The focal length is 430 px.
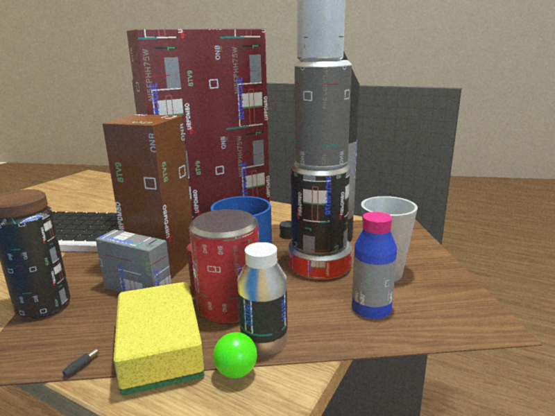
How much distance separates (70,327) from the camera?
18.66 inches

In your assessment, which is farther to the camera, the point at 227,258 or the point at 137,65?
the point at 137,65

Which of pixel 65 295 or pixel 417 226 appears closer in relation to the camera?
pixel 65 295

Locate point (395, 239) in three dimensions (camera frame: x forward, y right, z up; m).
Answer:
(0.521, 0.142, -0.038)

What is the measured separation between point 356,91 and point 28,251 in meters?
0.442

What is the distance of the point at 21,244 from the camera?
0.453m

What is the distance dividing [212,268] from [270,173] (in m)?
0.634

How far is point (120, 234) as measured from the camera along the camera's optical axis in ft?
1.753

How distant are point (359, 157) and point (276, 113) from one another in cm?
22.0

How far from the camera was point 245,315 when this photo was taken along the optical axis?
41.5 cm

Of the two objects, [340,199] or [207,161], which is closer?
[340,199]

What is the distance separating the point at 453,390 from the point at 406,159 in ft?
3.329

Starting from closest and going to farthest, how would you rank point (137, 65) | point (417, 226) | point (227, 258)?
point (227, 258) → point (137, 65) → point (417, 226)

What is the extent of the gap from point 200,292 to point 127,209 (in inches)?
6.32

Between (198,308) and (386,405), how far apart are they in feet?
2.733

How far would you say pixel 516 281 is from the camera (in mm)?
2162

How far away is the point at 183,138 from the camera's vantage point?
0.566 meters

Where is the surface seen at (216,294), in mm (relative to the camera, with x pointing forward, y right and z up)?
(457, -65, -91)

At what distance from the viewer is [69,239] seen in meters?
0.653

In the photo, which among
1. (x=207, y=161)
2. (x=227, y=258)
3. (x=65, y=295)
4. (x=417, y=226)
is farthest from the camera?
(x=417, y=226)

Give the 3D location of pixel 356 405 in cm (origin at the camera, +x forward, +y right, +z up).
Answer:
(116.7, 21.3, -53.3)

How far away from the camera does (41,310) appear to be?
484 millimetres

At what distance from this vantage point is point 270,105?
1.000m
